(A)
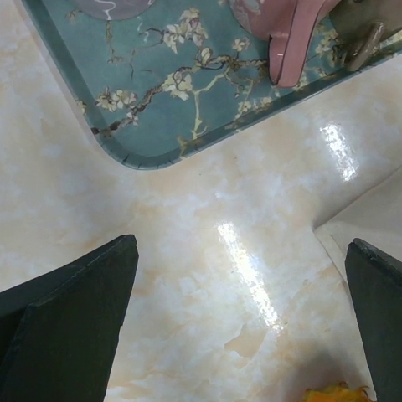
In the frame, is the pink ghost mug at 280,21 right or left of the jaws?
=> right
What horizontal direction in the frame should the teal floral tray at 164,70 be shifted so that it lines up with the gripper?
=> right
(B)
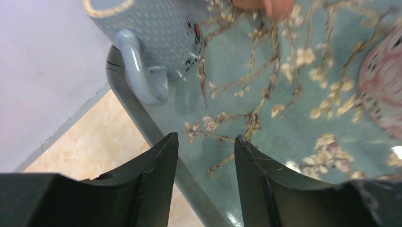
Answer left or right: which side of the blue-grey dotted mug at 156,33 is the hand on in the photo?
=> right
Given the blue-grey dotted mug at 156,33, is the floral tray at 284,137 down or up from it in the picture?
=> down
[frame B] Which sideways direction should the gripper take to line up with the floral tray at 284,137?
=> right
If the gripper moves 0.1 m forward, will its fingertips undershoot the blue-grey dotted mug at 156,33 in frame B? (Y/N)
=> N.
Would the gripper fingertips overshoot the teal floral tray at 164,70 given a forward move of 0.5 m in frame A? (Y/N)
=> Y.
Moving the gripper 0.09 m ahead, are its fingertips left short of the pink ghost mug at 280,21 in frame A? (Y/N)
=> Y.
